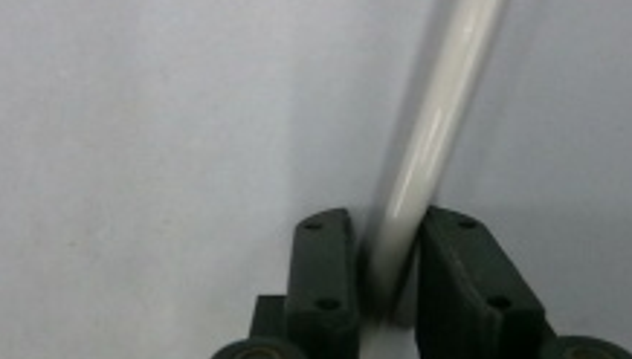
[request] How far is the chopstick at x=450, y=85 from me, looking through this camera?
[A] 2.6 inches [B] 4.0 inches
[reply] [B] 4.0 inches
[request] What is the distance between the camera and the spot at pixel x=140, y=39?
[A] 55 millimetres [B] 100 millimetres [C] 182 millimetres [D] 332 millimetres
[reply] [B] 100 millimetres
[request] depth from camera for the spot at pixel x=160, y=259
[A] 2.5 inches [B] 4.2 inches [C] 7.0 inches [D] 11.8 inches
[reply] [B] 4.2 inches
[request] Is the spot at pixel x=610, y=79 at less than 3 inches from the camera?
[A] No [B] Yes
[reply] [A] No
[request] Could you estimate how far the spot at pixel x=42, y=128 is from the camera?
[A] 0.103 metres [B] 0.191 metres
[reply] [A] 0.103 metres
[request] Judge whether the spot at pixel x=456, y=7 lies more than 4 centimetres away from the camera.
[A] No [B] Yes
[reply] [B] Yes
